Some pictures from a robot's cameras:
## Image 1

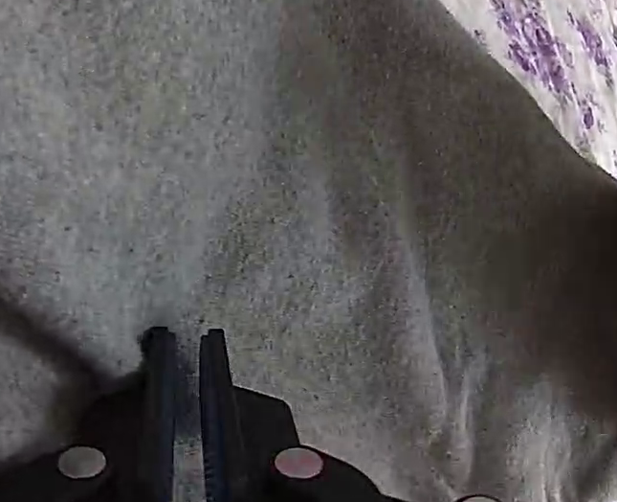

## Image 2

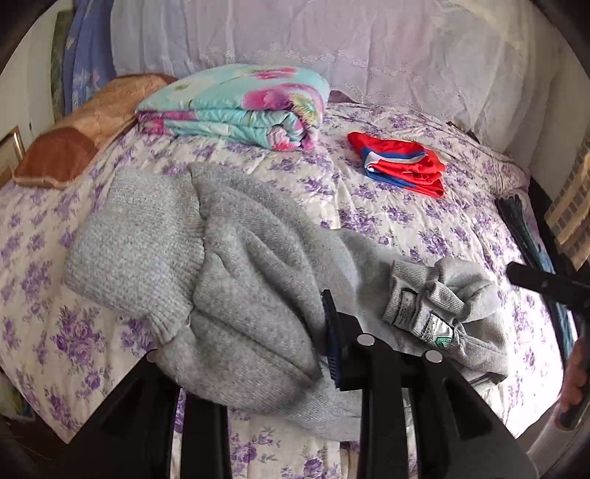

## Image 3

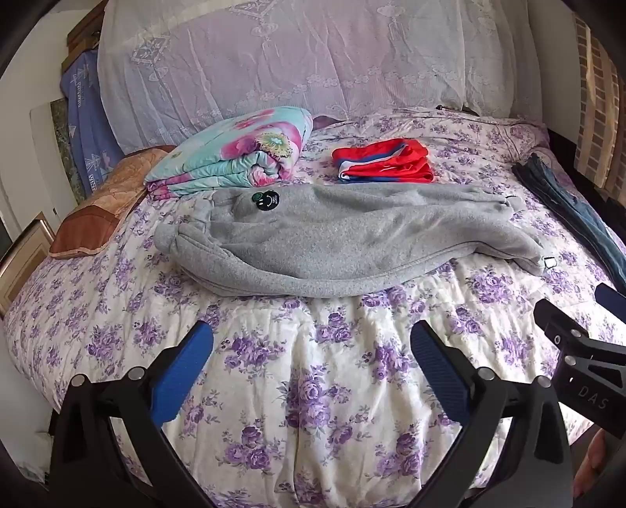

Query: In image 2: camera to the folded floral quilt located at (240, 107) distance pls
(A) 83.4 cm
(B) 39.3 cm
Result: B
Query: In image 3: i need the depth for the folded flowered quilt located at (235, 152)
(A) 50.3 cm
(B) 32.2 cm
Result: A
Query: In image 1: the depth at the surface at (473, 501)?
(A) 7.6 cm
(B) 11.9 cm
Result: A
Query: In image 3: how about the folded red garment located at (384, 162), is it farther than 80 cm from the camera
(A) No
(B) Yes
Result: A
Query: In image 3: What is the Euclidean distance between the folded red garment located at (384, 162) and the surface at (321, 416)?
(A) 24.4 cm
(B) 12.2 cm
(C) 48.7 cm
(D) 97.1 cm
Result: C
